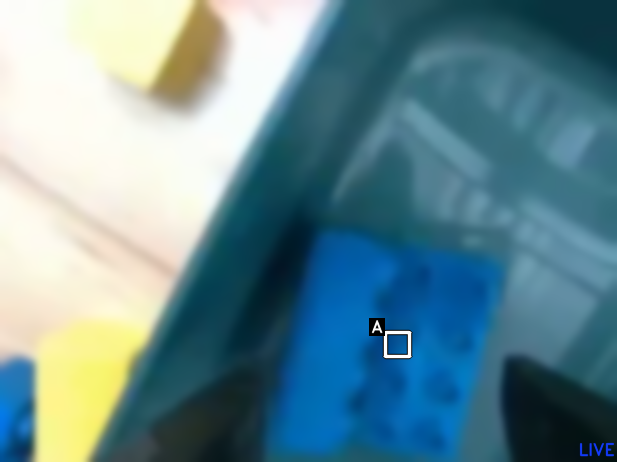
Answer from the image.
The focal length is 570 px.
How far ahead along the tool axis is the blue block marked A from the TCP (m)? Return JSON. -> {"result_m": 0.054}
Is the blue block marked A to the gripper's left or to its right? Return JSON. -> {"result": "right"}
